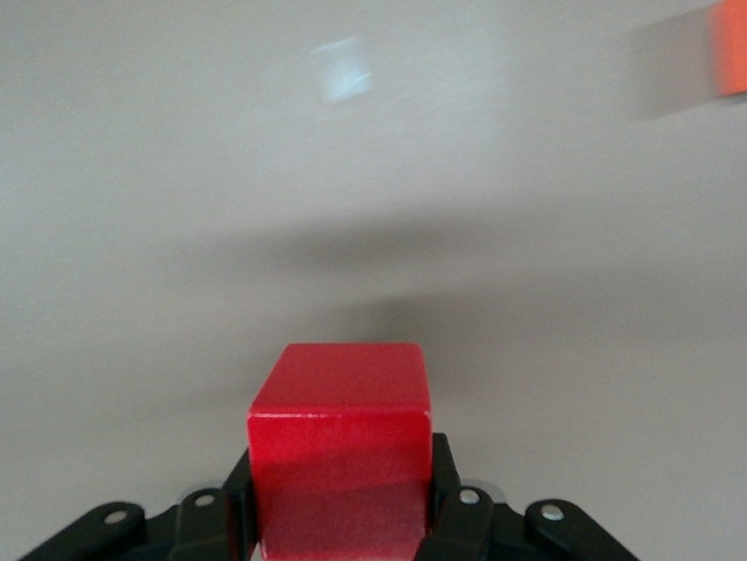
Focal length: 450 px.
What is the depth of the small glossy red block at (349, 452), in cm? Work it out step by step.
Actual size ≈ 4.9 cm
Edge pixels: (250, 452), (431, 452)
Apparent size = 431 − 250 = 181 px
Distance = focal length × actual size / apparent size = 450 × 4.9 / 181 = 12.2 cm
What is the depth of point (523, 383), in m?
0.303
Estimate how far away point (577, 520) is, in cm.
10.3
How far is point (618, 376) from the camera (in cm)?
30.2
